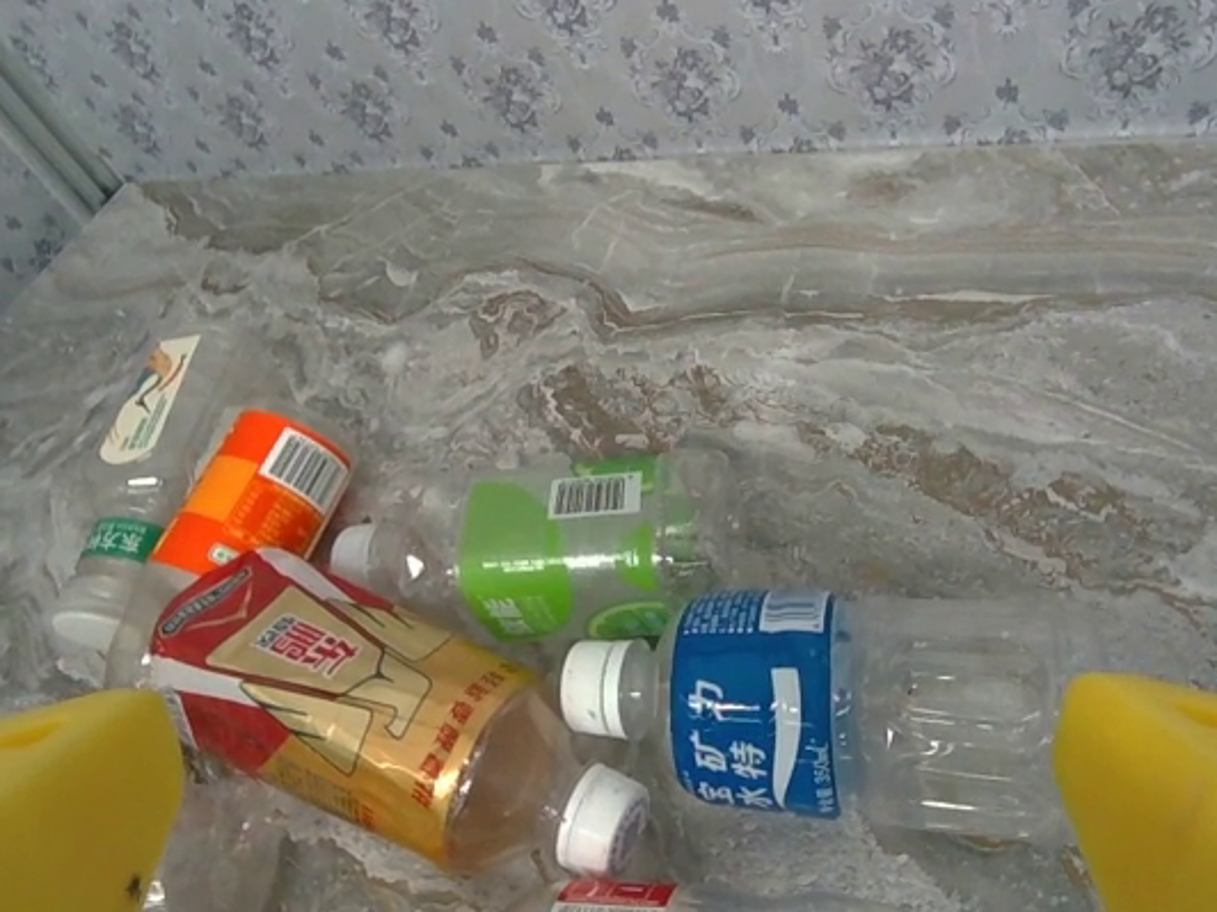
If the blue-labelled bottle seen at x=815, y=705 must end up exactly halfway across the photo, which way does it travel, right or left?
left
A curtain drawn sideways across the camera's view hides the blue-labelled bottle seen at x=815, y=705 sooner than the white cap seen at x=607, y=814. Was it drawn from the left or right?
right
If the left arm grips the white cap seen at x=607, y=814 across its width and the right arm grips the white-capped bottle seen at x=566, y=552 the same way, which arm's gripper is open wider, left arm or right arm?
right arm
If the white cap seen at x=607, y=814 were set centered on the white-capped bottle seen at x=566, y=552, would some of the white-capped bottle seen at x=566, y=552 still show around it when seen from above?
yes
